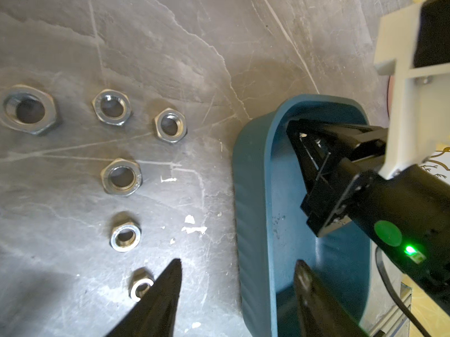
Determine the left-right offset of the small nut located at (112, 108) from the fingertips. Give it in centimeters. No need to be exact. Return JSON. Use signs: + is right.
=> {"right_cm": -9}
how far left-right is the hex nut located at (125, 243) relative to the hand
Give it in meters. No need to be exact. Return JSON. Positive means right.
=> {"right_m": -0.08}
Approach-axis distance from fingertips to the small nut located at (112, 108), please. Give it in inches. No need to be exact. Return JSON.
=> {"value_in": 3}
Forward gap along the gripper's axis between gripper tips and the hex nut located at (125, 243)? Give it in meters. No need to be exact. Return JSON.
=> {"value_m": 0.04}
